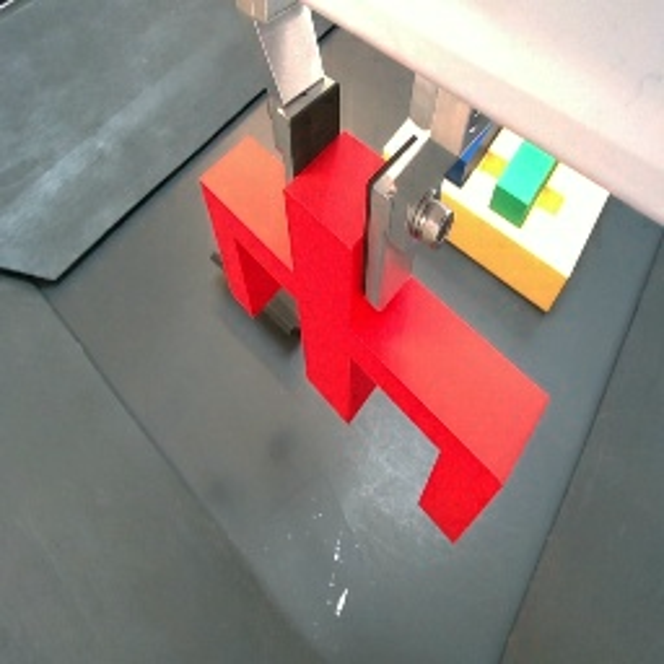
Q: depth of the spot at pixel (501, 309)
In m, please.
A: The range from the camera to the spot at pixel (501, 309) is 0.456 m.
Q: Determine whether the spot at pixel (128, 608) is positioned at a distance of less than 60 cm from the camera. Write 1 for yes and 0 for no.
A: 1
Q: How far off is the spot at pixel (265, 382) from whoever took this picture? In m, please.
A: Seen from the camera, the spot at pixel (265, 382) lies at a depth of 0.428 m.
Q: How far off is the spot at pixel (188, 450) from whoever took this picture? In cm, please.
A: Seen from the camera, the spot at pixel (188, 450) lies at a depth of 40.1 cm.
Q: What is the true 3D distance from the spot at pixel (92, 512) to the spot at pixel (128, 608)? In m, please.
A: As the crow flies, the spot at pixel (92, 512) to the spot at pixel (128, 608) is 0.065 m.
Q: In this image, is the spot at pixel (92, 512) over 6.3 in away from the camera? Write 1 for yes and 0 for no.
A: 1
